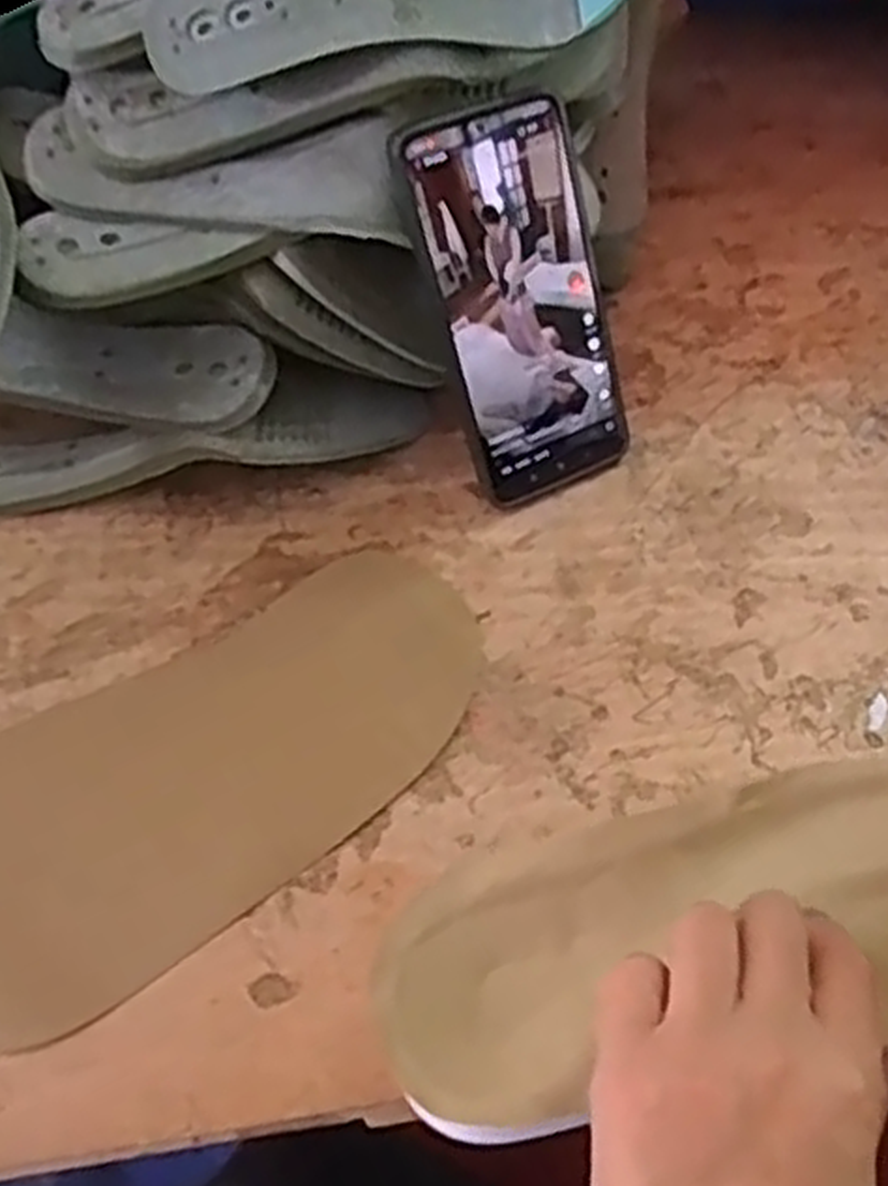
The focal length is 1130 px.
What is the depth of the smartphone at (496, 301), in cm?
49.2
